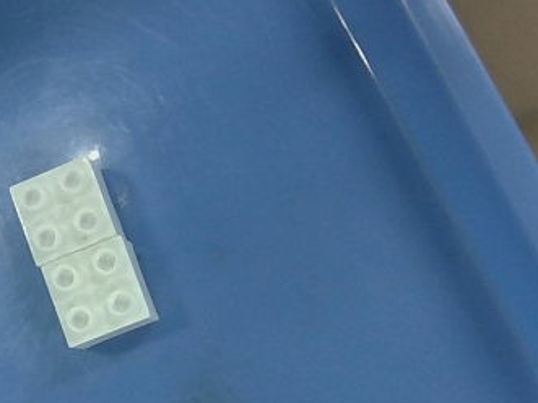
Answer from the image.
**Is the block near column 65, row 210's width bigger than 6 centimetres? Reply YES or NO.**
NO

**What's the range from the camera to the block near column 65, row 210? In centimetres, please.**
roughly 27.6 centimetres

**the depth at the blue tray near column 390, row 382? In centimetres, please.**
roughly 27.3 centimetres

